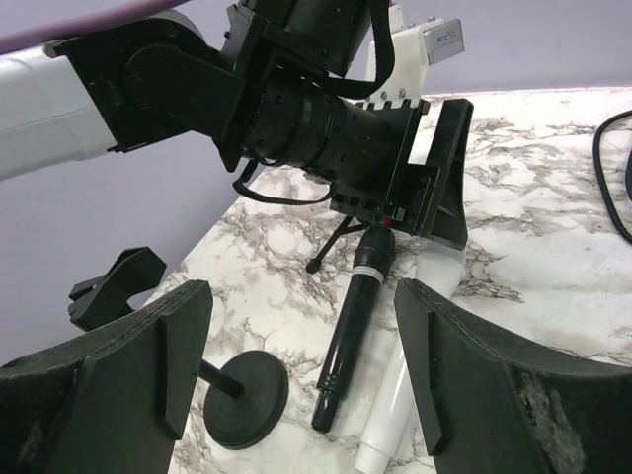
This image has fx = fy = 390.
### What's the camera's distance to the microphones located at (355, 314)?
16.2 in.

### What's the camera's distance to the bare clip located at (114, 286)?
12.1 in.

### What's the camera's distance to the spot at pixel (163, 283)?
27.3 in.

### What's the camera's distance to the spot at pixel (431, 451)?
4.2 in.

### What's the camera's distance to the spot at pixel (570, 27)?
18.6 in.

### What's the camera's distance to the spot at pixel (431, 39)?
10.6 in.

